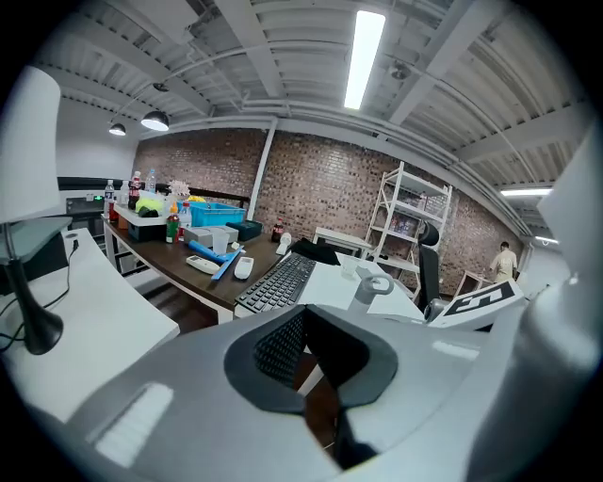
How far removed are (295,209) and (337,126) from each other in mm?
1713

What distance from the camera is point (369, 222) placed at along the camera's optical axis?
7.769ft

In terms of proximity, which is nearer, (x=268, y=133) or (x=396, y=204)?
(x=396, y=204)

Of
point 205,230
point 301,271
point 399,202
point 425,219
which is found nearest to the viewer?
point 301,271

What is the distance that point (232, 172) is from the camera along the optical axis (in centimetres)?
245.2

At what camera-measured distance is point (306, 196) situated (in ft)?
7.878

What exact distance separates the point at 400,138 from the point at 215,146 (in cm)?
347.8

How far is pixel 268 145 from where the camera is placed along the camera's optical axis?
219.3 cm

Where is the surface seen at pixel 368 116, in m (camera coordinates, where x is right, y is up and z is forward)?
(0.959, 1.763, 1.567)

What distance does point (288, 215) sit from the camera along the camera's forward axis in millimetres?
2487

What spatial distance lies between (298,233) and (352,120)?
2.082m

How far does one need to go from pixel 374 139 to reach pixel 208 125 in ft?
11.321

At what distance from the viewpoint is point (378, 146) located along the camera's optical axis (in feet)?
6.890

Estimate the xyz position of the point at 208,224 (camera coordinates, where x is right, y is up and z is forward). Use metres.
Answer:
(-0.499, 0.071, 0.675)

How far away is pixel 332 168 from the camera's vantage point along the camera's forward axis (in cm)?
227.5

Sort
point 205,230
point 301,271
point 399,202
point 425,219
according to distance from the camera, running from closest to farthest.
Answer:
point 301,271, point 205,230, point 399,202, point 425,219

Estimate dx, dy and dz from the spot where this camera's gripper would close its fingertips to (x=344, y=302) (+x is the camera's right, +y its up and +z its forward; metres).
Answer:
(0.123, -0.151, 0.303)

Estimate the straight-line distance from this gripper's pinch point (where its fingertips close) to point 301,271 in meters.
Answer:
0.414

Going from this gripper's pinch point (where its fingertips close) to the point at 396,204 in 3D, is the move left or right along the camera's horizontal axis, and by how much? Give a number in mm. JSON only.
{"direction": "right", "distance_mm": 1281}

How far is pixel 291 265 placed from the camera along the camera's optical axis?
0.540m

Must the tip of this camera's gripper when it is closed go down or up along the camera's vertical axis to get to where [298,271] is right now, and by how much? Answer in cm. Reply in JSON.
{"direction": "down", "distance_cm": 6.9}

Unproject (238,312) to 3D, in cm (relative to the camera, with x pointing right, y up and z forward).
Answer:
(-14.7, -17.2, 29.0)

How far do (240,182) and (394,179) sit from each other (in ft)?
8.844

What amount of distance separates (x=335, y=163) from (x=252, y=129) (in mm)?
1755

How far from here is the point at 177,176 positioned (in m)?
2.583

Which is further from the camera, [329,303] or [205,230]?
[205,230]

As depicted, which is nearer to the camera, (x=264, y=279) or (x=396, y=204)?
(x=264, y=279)
